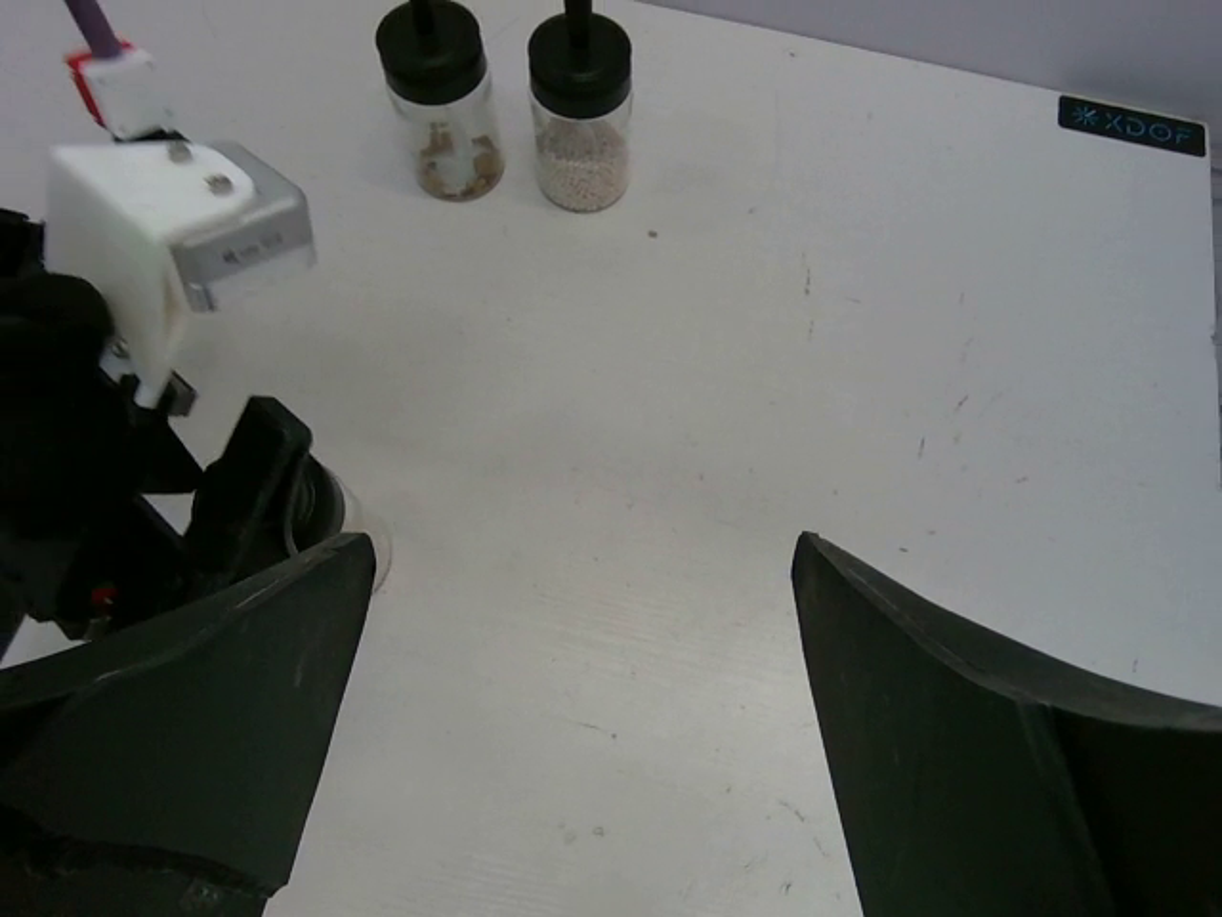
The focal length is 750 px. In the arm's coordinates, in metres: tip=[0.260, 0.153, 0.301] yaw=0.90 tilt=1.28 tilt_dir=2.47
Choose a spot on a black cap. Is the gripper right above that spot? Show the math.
Black cap: pixel (430, 46)
Where the gripper would land: (601, 697)
Gap right in the image ~ -0.102 m
Gap up in the image ~ 0.349 m
Image right, in the arm's axes = (cos(yaw), sin(yaw)) = (cos(0.90), sin(0.90)) = (0.622, 0.783)
Image up, in the arm's axes = (-sin(yaw), cos(yaw)) = (-0.783, 0.622)
Move = gap right * image right + gap up * image up = -0.102 * (0.622, 0.783) + 0.349 * (-0.783, 0.622) = (-0.337, 0.137) m
Target = tip + move = (0.260, 0.153) + (-0.337, 0.137) = (-0.077, 0.290) m
Length of the move = sqrt((-0.337)**2 + 0.137**2) = 0.364 m
Lined up (within 0.02 m)? 0.364 >= 0.02, so no
